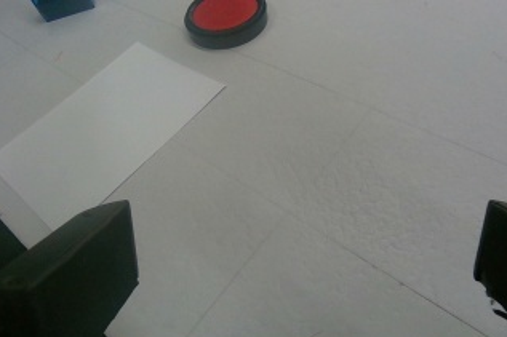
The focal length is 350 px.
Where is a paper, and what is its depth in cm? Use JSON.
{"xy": [67, 162], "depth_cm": 23.8}
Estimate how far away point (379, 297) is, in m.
0.17
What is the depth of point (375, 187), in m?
0.20
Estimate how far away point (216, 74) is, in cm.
26.3
